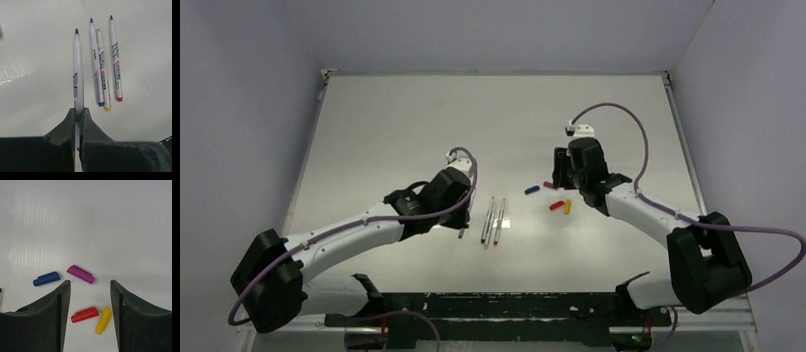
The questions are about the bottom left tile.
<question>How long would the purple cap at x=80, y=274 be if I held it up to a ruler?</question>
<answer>Tip to tip, the purple cap at x=80, y=274 measures about 1.6 inches.</answer>
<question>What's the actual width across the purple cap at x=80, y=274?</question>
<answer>The purple cap at x=80, y=274 measures 0.6 inches across.</answer>
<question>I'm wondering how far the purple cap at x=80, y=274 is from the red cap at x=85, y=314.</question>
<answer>The direct distance between the red cap at x=85, y=314 and the purple cap at x=80, y=274 works out to 2.3 inches.</answer>
